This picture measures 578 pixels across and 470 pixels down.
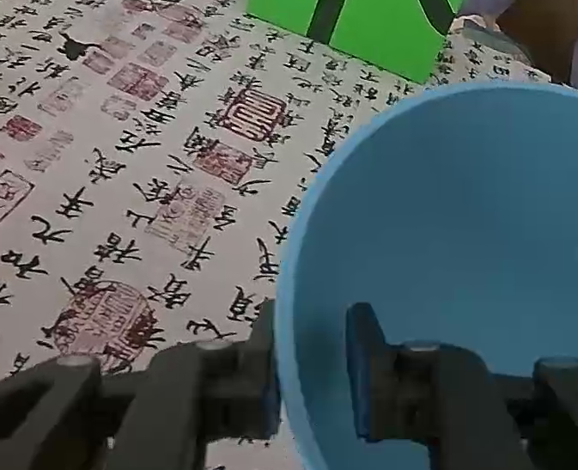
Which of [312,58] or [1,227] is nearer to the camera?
[1,227]

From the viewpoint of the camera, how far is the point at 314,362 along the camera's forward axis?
0.144 meters

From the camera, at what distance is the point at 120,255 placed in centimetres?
34.7

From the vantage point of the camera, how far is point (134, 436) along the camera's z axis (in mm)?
77

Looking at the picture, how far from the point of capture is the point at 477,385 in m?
0.090

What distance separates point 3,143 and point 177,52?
176mm

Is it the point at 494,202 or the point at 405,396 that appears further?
the point at 494,202

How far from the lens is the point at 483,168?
183mm

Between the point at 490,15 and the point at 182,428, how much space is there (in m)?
1.209

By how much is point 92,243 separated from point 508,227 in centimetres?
23.5

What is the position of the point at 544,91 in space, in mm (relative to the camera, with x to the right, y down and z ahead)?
(73, -40, 171)

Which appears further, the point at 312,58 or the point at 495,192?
the point at 312,58

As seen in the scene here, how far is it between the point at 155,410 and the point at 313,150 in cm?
38.4

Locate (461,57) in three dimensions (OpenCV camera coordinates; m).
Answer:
(0.178, -0.181, 0.628)

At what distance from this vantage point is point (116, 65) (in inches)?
18.20

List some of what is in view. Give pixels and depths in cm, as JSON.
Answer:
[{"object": "large blue bowl", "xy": [544, 241], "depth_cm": 19.5}, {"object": "calligraphy cloth", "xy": [28, 137], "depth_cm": 38.6}]

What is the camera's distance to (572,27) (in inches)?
42.76

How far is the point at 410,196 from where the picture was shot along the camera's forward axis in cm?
17.8
